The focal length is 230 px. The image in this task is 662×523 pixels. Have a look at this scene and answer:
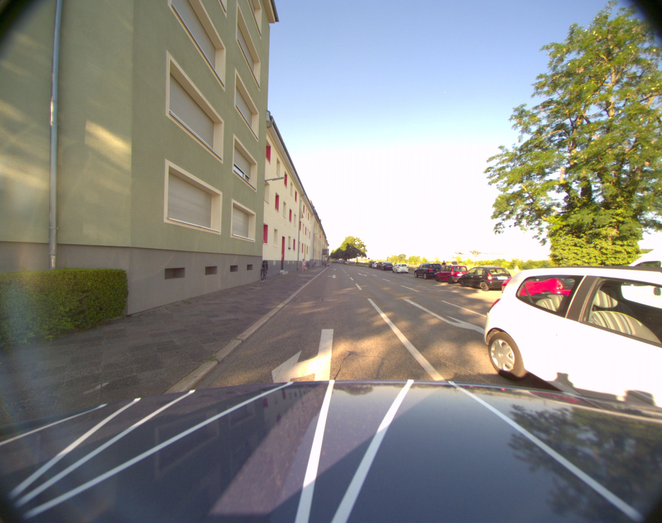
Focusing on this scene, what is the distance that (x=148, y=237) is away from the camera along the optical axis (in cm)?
587

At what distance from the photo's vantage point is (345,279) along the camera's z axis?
19823 millimetres

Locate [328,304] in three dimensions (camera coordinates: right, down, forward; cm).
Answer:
(-13, 152, 869)

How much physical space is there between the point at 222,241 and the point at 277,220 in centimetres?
1006

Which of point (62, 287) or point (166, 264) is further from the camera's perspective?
point (166, 264)

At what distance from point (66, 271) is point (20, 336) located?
6.21 feet

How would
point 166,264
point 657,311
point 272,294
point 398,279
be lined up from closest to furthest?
1. point 657,311
2. point 166,264
3. point 272,294
4. point 398,279

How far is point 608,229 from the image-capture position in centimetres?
1355

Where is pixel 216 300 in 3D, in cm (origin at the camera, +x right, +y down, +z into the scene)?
(-423, 134, 846)

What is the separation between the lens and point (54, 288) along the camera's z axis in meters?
3.79

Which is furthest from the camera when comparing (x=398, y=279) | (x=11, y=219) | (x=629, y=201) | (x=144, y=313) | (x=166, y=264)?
(x=398, y=279)

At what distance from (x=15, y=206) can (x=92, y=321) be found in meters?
2.55

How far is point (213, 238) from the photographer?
8893mm

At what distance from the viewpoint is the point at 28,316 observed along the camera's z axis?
346cm

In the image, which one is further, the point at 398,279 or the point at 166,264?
the point at 398,279

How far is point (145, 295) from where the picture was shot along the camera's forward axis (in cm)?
593

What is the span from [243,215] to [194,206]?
4.41m

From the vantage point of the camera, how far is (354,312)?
7390mm

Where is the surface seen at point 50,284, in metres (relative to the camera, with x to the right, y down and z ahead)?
(-4.57, 0.34, 3.77)

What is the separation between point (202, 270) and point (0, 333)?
17.0 feet

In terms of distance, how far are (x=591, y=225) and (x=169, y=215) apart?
21685 mm

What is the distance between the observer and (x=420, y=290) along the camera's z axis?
1373 centimetres

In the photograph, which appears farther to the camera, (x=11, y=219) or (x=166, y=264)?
(x=166, y=264)
